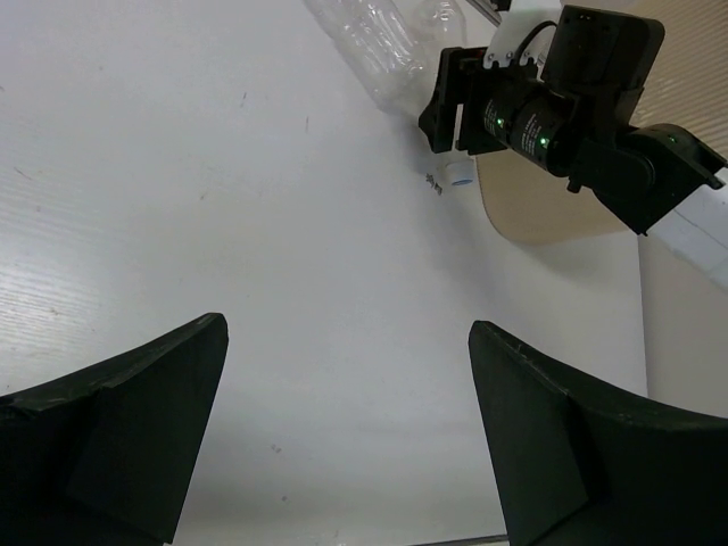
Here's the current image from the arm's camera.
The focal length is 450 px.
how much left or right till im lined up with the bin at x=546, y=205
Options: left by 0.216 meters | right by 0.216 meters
right by 0.216 meters
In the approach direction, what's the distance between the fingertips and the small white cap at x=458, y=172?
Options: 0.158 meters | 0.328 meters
0.328 meters
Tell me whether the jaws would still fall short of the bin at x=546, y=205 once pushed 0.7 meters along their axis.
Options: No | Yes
No
